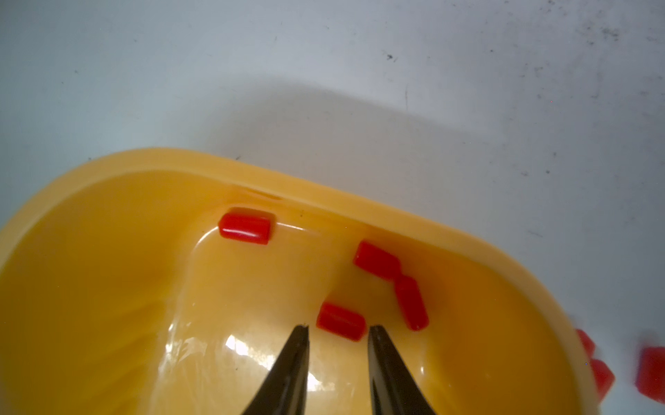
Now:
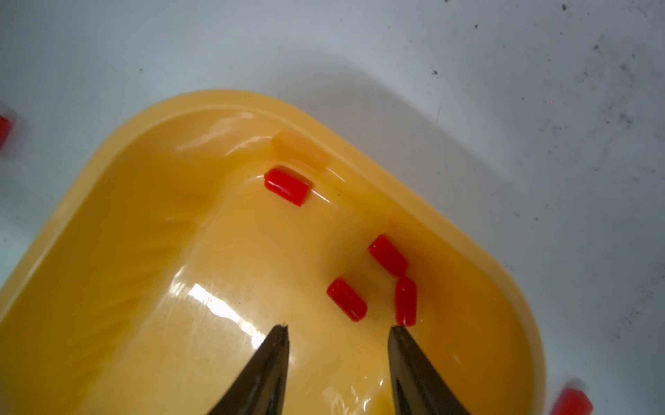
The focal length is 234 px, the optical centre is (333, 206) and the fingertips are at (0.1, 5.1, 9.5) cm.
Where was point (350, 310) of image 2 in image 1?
[346, 331]
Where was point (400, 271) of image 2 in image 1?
[395, 271]
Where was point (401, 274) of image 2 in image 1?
[396, 274]
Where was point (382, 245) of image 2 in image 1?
[365, 252]
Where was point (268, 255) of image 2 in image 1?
[248, 304]
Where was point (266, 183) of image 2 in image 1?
[223, 232]
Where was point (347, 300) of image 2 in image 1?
[339, 322]
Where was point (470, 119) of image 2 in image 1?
[442, 91]
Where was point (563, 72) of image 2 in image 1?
[526, 8]
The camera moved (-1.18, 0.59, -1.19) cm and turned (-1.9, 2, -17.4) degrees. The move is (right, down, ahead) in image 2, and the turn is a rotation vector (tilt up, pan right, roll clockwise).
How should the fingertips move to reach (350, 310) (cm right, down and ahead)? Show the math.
Match in image 1: (346, 331)
Lens distortion: small, but non-square pixels can throw off triangulation
Estimated depth ~ 12.9 cm
Right of the camera ~ 0.9 cm
Down from the camera ~ 5.4 cm
From the fingertips = (right, down, depth) - fingertips = (0.9, 5.4, 12.9) - (0.1, 5.1, 9.5) = (0.8, 0.3, 3.4) cm
Between the fingers? no
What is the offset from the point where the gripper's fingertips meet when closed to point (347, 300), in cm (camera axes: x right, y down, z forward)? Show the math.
Match in image 1: (339, 322)
Lens distortion: small, but non-square pixels can throw off triangulation
Estimated depth ~ 13.0 cm
Right of the camera ~ 0.8 cm
Down from the camera ~ 4.9 cm
From the fingertips = (right, down, depth) - fingertips = (0.8, 4.9, 13.0) - (0.1, 5.1, 9.5) = (0.7, -0.2, 3.5) cm
Between the fingers? no
